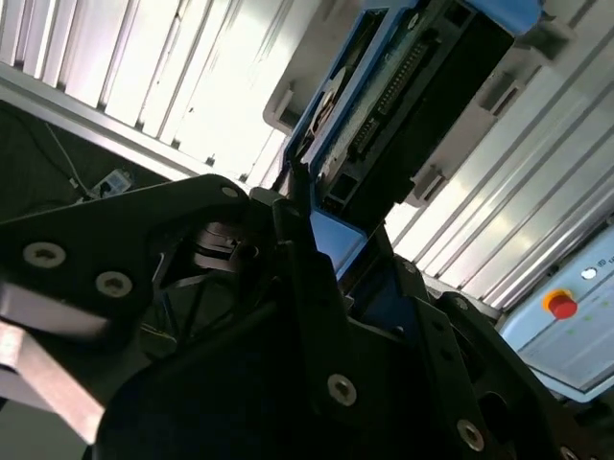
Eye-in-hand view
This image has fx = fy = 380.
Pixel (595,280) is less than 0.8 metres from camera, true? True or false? True
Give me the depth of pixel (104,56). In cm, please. 36.0
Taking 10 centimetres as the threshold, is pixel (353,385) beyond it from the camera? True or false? False
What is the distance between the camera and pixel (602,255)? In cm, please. 44.5
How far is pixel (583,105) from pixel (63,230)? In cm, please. 48.1
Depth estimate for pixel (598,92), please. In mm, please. 385
